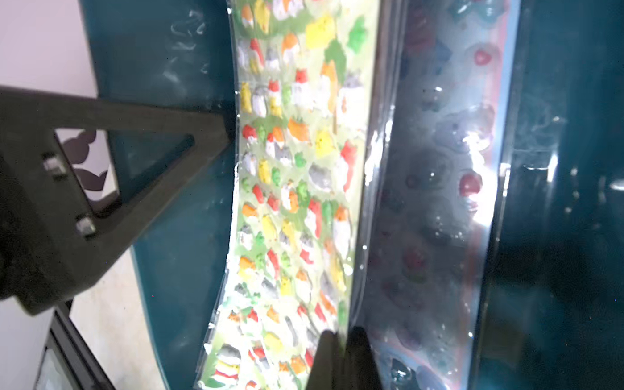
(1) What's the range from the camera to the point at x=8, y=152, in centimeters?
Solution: 9.3
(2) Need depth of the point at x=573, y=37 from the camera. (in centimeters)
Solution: 7.2
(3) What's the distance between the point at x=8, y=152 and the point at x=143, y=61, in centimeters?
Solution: 5.6
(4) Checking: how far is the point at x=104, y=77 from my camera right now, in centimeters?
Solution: 12.2
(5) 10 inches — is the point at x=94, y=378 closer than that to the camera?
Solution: No
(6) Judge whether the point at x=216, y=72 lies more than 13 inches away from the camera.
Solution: No
